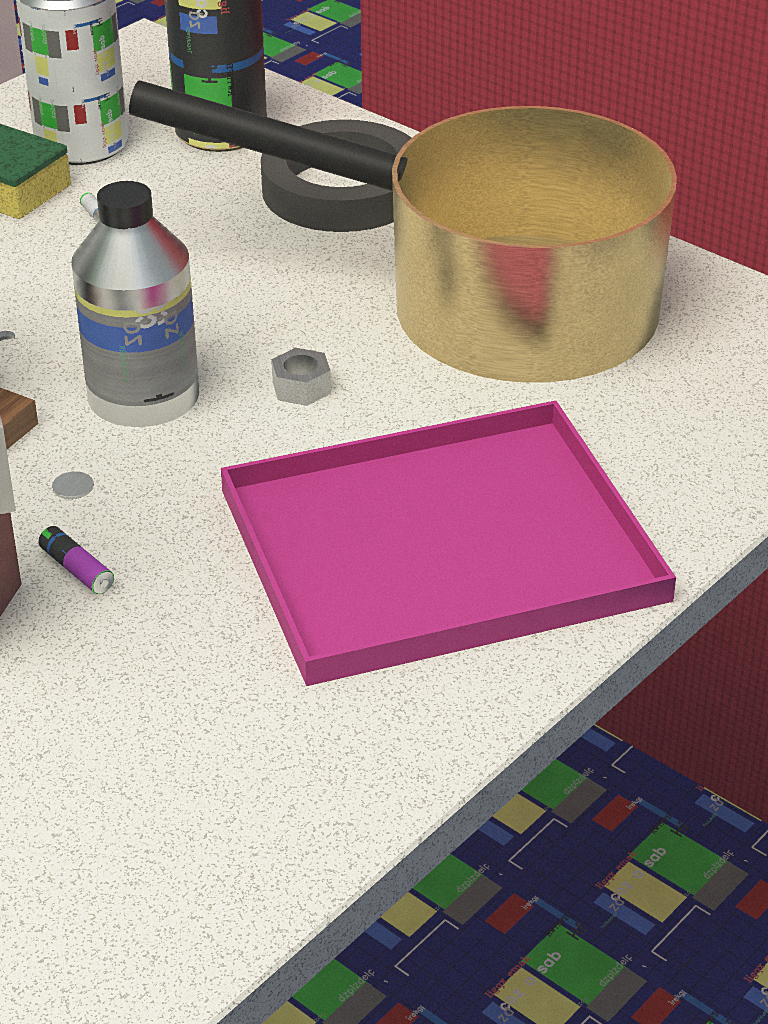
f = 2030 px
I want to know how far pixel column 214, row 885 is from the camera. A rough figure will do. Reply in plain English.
The range from the camera to pixel column 214, row 885 is 908 mm.
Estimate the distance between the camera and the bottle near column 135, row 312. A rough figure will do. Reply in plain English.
Looking through the camera, the bottle near column 135, row 312 is about 1127 mm away.
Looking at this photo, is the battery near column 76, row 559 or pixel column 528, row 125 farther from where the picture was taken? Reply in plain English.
Of the two, the battery near column 76, row 559 and pixel column 528, row 125, the farther is pixel column 528, row 125.
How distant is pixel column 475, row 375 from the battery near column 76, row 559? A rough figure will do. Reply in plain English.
From the battery near column 76, row 559 to pixel column 475, row 375 it is 285 mm.
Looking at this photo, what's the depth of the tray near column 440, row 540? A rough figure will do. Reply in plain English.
In this image, the depth of the tray near column 440, row 540 is roughly 1090 mm.
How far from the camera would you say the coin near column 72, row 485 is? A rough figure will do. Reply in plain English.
Along the camera's viewing axis, the coin near column 72, row 485 is 1131 mm out.
